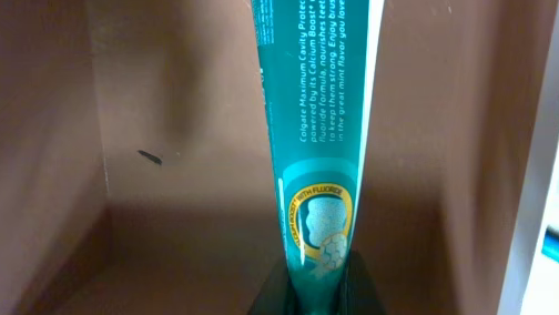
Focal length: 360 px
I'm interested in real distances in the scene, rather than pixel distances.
Judging from the image, how far is the spot at x=159, y=307 from the spot at x=476, y=41? I get 20.7 cm.
Judging from the image, how far is the spot at x=172, y=190 from the spot at x=210, y=272? I get 5.5 cm.
Judging from the image, how far is the spot at x=284, y=212 from the spot at x=298, y=252? I get 0.9 cm.
